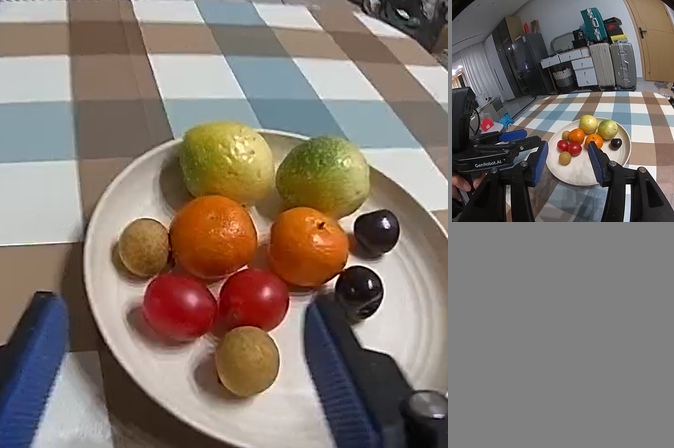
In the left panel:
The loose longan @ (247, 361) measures 27 mm across.
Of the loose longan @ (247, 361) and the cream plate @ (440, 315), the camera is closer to the loose longan.
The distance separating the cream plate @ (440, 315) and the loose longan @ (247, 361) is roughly 121 mm.
